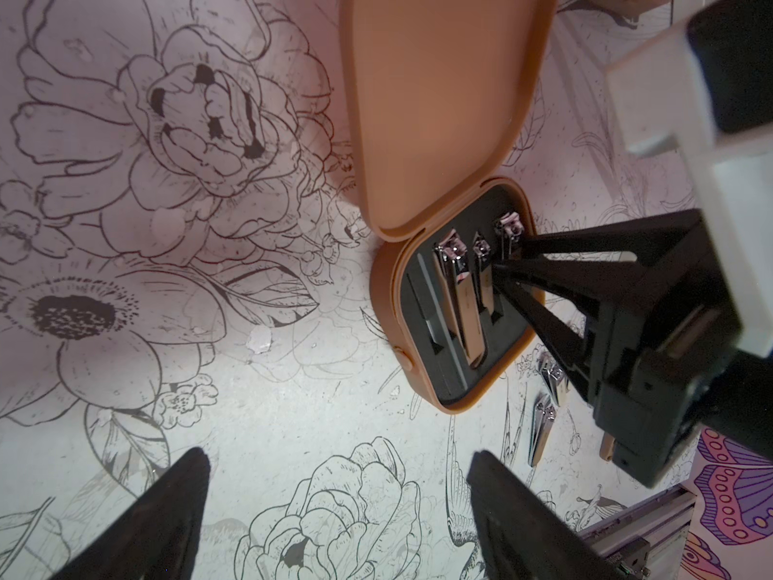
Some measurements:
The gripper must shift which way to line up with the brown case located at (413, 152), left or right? right
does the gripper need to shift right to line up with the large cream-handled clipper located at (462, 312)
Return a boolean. true
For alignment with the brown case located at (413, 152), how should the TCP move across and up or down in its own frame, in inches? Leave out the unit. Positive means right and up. (1.3, 2.8)
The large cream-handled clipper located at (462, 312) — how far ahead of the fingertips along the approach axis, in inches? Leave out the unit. 3.7
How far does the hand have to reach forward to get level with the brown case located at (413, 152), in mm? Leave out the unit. 96
